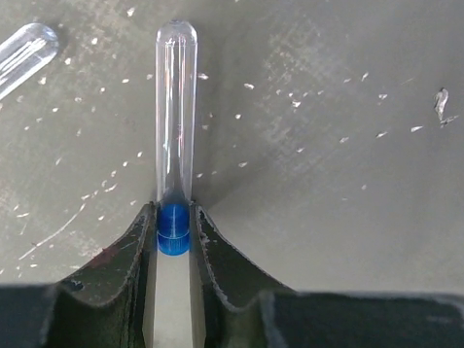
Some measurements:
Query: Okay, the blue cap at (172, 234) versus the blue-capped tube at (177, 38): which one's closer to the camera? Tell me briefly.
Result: The blue-capped tube.
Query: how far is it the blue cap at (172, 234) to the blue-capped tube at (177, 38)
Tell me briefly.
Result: Estimated: 7.3 cm.
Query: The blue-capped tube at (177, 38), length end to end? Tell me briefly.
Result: Around 8.8 cm, longest side.
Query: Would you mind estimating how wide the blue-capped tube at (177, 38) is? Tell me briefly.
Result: The blue-capped tube at (177, 38): about 1.3 cm.
